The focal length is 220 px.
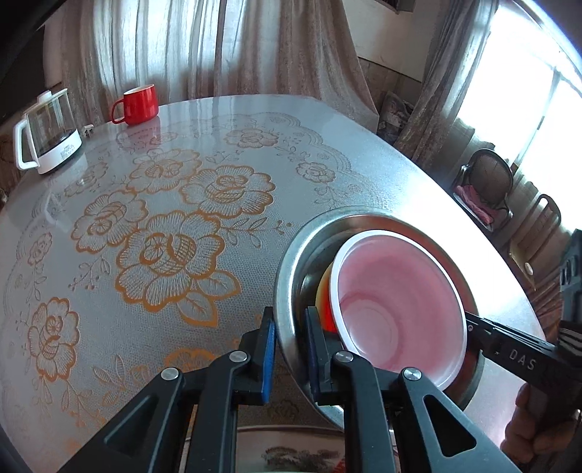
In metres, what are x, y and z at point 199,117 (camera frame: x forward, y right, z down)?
(0.393, -0.195, -0.296)

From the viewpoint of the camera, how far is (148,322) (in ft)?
0.474

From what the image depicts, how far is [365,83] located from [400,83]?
96.6 centimetres

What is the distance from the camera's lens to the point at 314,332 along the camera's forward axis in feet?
0.305

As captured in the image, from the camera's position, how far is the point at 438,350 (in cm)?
12.6

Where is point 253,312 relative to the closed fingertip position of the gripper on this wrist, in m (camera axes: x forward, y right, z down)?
(0.036, -0.027, 0.010)

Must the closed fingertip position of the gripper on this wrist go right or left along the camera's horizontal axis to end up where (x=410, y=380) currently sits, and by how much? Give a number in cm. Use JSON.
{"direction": "right", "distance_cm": 4.2}

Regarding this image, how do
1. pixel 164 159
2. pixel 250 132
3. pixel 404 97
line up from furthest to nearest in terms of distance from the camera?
1. pixel 404 97
2. pixel 250 132
3. pixel 164 159

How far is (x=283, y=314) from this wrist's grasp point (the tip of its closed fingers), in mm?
20

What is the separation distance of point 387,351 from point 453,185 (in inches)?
68.20

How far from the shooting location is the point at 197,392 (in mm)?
62

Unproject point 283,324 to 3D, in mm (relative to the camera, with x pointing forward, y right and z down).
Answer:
(107, -3, 35)

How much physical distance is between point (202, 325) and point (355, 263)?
0.402 feet

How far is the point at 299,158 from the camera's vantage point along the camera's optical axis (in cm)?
32.0

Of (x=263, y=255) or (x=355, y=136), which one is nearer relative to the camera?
(x=263, y=255)

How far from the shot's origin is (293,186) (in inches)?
10.66

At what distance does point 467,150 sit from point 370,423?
92.25 inches

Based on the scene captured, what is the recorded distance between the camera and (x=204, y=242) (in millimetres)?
199

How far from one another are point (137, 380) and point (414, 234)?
25.9cm

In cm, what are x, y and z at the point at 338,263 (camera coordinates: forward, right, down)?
(12.8, 2.9, 0.6)

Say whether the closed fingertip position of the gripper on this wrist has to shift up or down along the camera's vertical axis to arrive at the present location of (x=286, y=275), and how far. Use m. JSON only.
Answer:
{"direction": "up", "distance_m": 0.022}

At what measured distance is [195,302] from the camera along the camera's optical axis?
0.535ft

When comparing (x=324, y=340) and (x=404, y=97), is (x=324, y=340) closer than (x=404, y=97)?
Yes

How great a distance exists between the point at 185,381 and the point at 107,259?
7.09 inches

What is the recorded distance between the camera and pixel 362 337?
6.25 inches

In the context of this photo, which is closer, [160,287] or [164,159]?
[160,287]

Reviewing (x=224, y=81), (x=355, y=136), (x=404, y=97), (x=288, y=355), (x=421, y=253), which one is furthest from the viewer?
(x=404, y=97)
